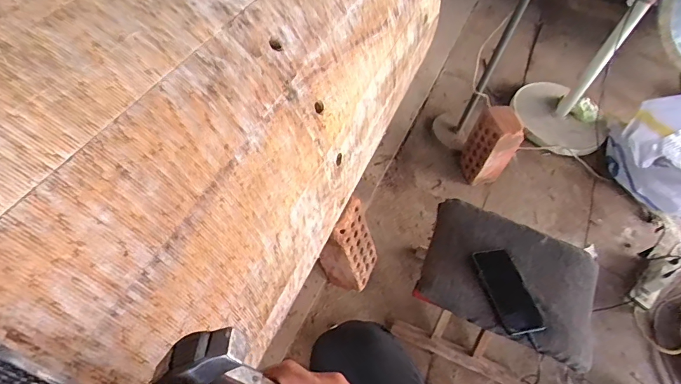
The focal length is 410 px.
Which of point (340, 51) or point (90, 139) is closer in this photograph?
point (90, 139)

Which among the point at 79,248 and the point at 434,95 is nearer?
the point at 79,248

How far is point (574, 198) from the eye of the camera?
1207mm

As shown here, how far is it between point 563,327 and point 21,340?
2.508 ft

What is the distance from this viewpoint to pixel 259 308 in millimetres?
445

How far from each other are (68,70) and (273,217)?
226 mm

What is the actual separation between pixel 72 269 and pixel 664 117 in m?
1.654

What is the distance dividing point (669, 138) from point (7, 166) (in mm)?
1616

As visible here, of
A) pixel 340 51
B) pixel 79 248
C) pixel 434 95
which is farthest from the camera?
pixel 434 95

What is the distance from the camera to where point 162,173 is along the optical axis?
34.9 centimetres

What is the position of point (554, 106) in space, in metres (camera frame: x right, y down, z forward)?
(0.736, -0.294, 1.398)

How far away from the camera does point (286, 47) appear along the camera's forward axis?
471mm

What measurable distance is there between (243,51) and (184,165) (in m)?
0.147

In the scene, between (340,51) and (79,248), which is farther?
(340,51)

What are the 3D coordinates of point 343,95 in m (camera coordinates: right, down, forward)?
(0.005, -0.132, 0.552)

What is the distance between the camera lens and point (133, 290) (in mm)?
320

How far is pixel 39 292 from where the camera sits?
27.7 centimetres

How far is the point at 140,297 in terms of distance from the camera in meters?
0.324

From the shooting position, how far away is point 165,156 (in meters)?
0.353

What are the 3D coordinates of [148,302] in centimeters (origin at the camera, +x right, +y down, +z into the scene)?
(-15.5, 8.9, 32.8)

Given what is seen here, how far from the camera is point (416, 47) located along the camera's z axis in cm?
77.8

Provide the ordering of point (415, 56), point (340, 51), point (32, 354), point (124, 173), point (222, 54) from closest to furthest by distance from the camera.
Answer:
point (32, 354) → point (124, 173) → point (222, 54) → point (340, 51) → point (415, 56)

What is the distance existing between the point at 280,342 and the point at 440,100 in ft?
3.305
